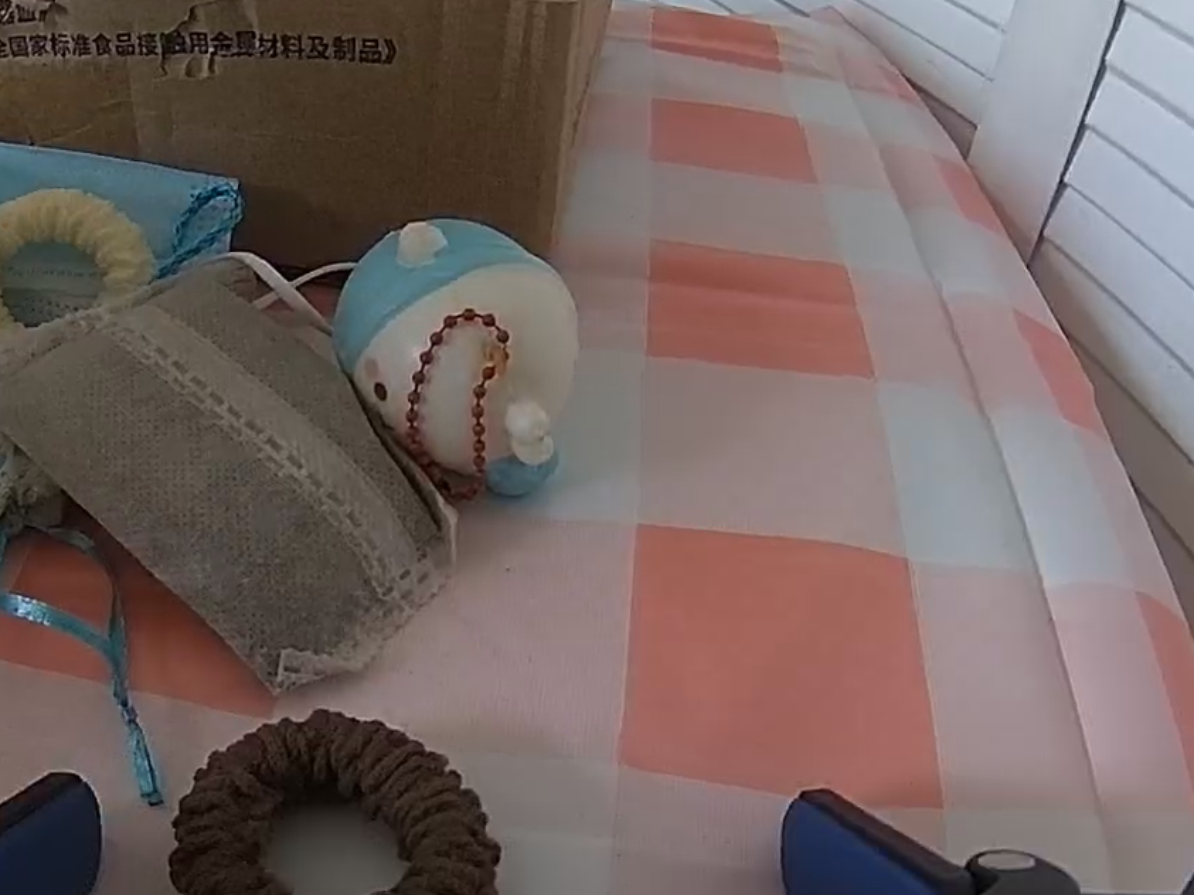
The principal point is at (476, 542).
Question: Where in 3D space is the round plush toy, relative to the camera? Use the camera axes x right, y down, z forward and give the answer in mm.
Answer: (0, -37, 179)

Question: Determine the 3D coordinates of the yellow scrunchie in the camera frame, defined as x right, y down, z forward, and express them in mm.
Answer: (-77, -68, 204)

